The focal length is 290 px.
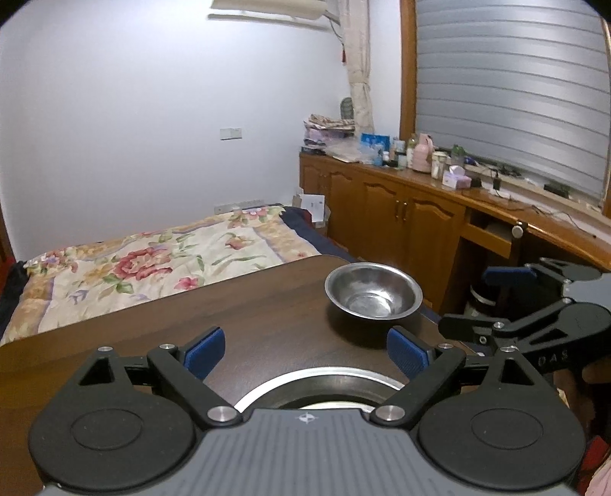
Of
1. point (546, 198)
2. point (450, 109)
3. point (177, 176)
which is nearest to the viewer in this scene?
point (546, 198)

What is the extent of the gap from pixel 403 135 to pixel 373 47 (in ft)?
2.66

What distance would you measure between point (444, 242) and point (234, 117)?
1.71 meters

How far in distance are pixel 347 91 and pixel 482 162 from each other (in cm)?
143.4

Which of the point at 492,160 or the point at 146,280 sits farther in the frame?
the point at 492,160

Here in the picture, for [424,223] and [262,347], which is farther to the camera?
[424,223]

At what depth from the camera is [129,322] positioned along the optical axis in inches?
13.70

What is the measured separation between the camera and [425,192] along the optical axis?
4.372 ft

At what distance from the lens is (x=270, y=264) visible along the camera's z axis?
106.9 centimetres

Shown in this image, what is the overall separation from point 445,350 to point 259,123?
2283 mm

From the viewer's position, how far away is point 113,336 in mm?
319

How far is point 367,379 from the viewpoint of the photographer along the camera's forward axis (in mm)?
228

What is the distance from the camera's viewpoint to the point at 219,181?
207.2cm

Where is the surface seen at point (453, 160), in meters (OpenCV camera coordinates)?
(0.832, -0.605, 1.413)

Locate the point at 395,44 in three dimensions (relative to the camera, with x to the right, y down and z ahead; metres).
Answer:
(0.630, -1.610, 1.546)

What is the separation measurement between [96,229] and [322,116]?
2.02 m

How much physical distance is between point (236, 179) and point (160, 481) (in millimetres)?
2290

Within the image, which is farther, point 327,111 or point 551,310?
point 327,111

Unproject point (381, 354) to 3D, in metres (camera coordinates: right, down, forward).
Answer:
(0.086, 0.108, 0.324)

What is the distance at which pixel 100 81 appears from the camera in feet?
4.04

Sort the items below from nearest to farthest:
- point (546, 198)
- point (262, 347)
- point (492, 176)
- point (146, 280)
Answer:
point (262, 347) < point (146, 280) < point (546, 198) < point (492, 176)

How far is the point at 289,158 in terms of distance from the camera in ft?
7.48

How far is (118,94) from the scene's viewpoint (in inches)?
53.70
